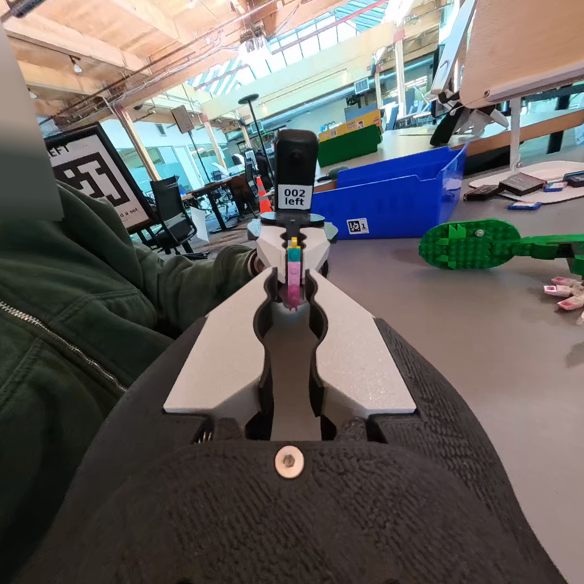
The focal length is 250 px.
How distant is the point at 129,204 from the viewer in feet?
2.66

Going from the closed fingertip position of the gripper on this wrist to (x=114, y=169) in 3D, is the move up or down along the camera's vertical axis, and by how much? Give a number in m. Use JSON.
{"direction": "up", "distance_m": 0.370}

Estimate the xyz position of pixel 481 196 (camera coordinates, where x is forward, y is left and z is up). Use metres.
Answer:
(0.459, -0.356, 0.179)

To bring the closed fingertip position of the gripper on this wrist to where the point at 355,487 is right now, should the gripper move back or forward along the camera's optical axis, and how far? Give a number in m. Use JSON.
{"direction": "back", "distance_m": 0.107}

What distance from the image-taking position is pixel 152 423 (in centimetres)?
6.1

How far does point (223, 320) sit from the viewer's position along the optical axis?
94mm

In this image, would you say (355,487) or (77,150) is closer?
(355,487)

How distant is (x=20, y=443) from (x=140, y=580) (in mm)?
216

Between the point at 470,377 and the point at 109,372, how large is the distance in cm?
32.3

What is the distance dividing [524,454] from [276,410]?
16.5 centimetres

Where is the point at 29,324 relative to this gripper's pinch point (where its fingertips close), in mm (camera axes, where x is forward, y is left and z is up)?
(49, 217, -40)

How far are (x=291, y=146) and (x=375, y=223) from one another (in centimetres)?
24.7

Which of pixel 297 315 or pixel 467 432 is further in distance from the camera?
pixel 297 315

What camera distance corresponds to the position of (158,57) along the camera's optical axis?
4853 millimetres

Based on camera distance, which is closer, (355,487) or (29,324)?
(355,487)

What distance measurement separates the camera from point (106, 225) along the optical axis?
319 millimetres

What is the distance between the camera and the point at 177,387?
69mm

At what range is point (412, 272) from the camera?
1.088 ft

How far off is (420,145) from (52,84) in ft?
21.07

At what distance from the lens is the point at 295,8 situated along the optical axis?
4483 mm

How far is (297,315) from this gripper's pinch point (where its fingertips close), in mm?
179

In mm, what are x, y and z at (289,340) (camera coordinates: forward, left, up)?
(288, 3, -57)

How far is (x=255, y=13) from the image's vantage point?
4311mm

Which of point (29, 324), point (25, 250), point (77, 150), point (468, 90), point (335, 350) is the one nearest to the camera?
point (335, 350)

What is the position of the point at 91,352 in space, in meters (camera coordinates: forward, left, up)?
(0.235, 0.192, -0.058)

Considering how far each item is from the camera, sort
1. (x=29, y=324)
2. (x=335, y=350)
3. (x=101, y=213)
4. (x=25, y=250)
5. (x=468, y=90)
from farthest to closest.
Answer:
(x=468, y=90)
(x=101, y=213)
(x=25, y=250)
(x=29, y=324)
(x=335, y=350)

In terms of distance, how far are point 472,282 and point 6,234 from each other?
47.8 cm
